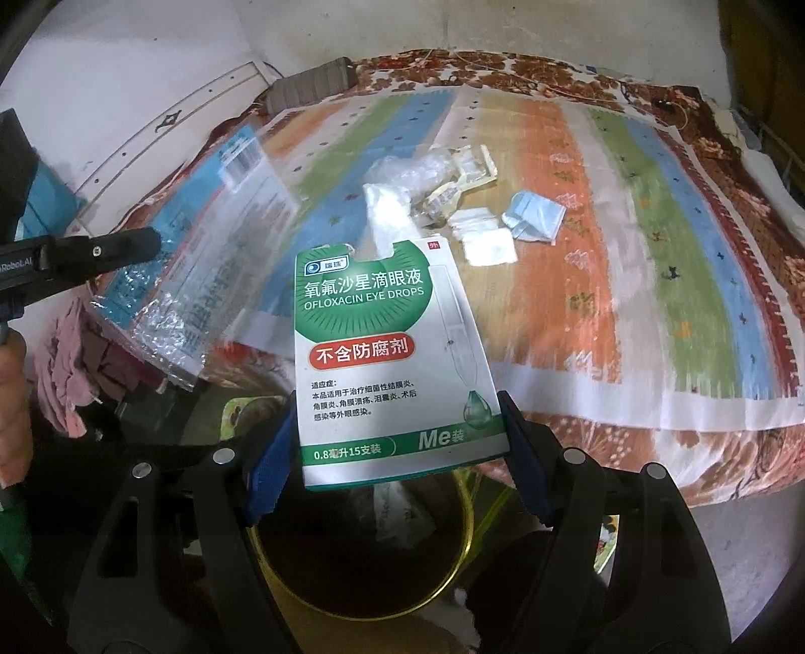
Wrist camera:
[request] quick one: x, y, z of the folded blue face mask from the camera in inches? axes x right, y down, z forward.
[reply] 6.3, -4.8, 13.0
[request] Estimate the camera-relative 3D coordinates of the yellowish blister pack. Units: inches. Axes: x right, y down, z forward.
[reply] 4.2, -8.4, 15.9
